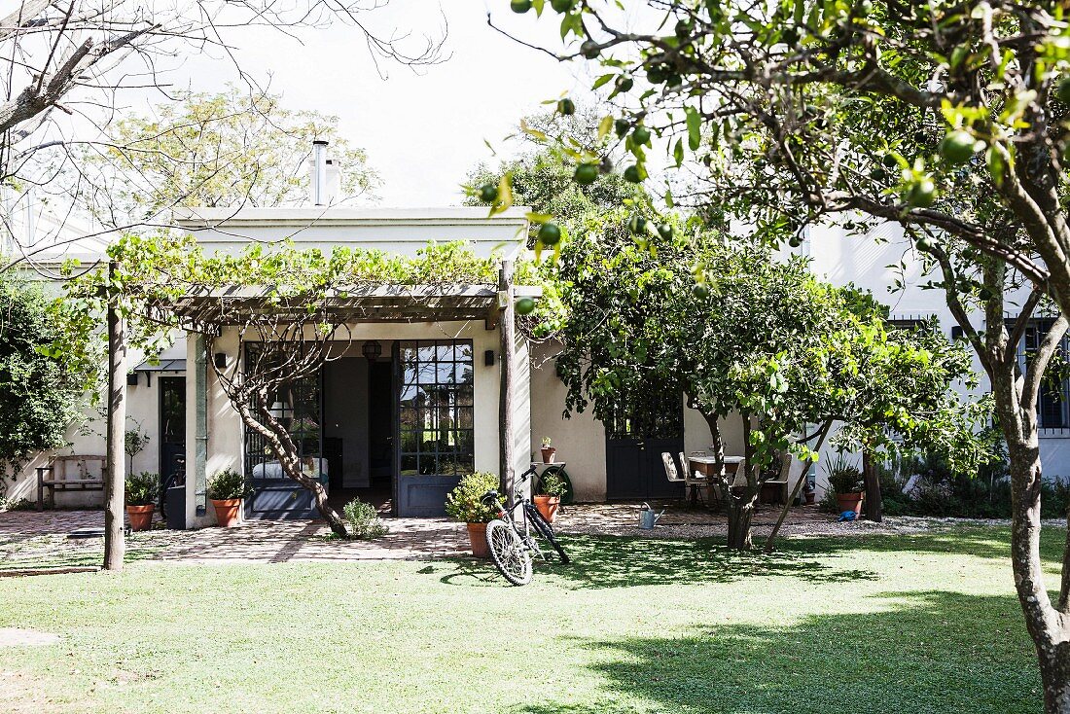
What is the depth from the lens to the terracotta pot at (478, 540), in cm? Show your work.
Edge pixels: (476, 522), (478, 558)
Physical span parallel to the image plane ≈ 36.3 cm
Span in the image = sqrt((478 - 476)^2 + (558 - 522)^2) = 36 px
Focal length ≈ 840 px
Depth = focal length * physical span / span in the image = 840 * 36.3 / 36 = 847.0 cm
